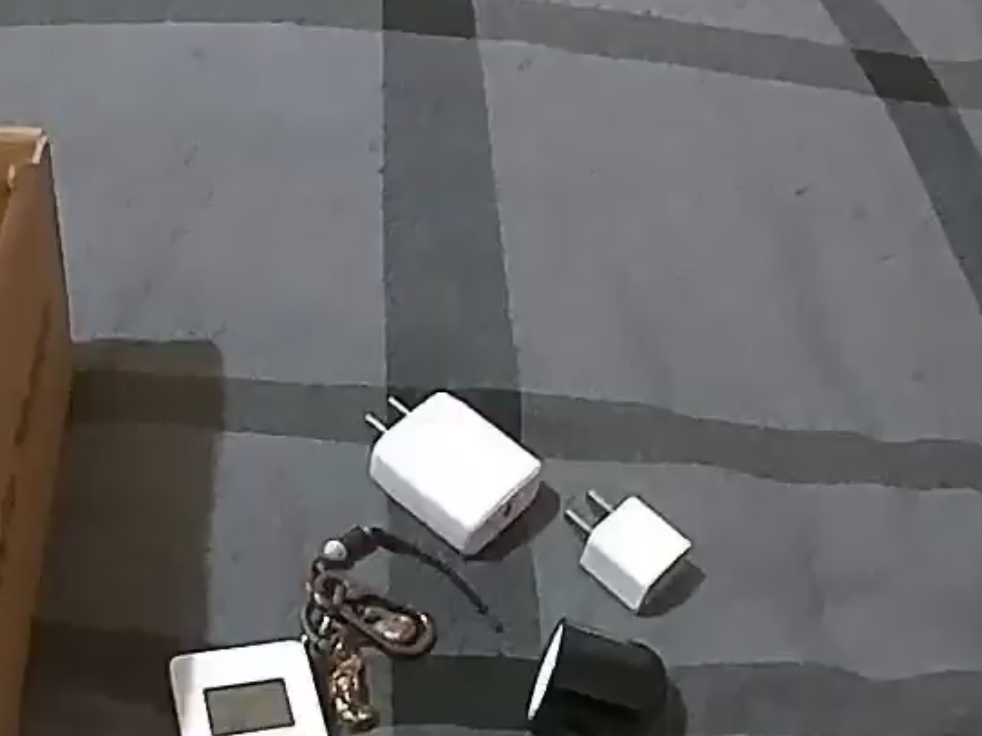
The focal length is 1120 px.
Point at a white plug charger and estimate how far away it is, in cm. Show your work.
Location: (442, 462)
Opposite edges: (395, 424), (512, 517)
Span in the image = √((512 - 395)² + (517 - 424)²) = 149 px
True span ≈ 5.5 cm
Depth = focal length × true span / span in the image = 1120 × 5.5 / 149 = 41.3 cm
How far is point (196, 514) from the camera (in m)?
0.405
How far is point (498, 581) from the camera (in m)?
0.398
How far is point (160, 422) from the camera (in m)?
0.426
